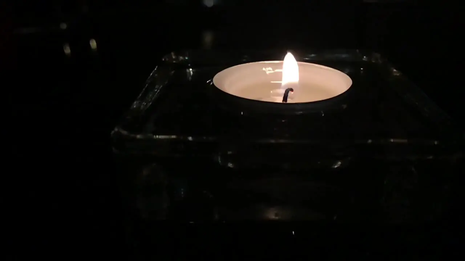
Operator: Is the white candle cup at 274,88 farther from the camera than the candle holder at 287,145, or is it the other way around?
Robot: the white candle cup
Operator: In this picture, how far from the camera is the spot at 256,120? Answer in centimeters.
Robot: 15.0 cm
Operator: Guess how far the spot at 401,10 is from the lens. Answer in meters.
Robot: 0.187 m
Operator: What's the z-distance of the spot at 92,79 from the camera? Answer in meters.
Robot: 0.186 m
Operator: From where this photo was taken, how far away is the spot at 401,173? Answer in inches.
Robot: 5.6 in
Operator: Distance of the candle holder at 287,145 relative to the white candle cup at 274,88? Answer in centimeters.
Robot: 4.8 cm
